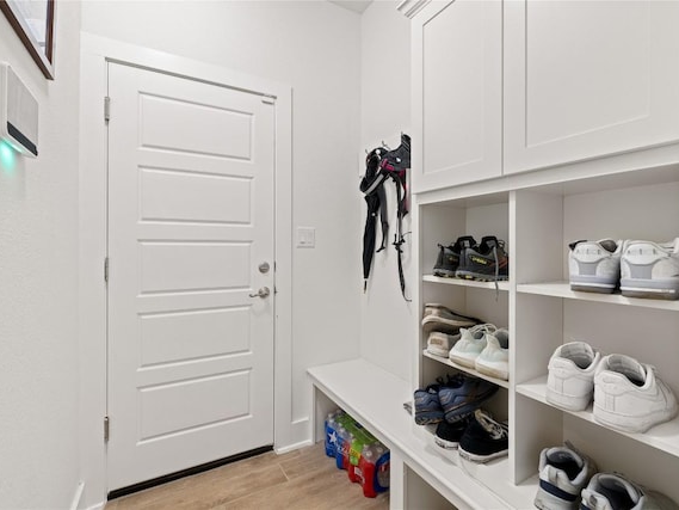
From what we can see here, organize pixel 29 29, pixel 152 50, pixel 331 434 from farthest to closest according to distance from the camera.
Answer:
pixel 331 434 → pixel 152 50 → pixel 29 29

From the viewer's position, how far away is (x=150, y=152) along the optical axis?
5.72 ft

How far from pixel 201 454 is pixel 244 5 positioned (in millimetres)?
2486

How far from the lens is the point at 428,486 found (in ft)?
4.87

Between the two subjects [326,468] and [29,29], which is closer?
[29,29]

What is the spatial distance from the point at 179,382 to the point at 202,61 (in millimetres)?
1708

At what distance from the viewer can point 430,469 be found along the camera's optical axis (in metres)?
1.27

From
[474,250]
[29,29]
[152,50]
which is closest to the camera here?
[29,29]

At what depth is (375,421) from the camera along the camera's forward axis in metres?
1.61

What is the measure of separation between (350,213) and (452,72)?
1.16 m

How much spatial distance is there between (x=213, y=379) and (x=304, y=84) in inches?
71.6

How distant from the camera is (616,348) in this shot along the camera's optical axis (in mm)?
1171

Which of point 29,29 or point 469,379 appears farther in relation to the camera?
point 469,379

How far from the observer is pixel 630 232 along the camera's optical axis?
1.13m

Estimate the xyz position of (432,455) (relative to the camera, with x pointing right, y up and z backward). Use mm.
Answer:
(348, -754, -1341)

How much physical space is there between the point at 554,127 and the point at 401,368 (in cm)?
149

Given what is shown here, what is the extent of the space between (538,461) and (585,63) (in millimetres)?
1225

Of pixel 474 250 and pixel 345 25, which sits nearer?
pixel 474 250

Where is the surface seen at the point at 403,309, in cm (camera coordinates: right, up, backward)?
(37, -32, -206)

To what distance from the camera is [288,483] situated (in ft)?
5.84

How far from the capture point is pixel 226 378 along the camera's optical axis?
1.93 metres

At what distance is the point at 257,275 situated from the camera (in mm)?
2021

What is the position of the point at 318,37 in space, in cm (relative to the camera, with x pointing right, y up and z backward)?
(-14, 138, -224)
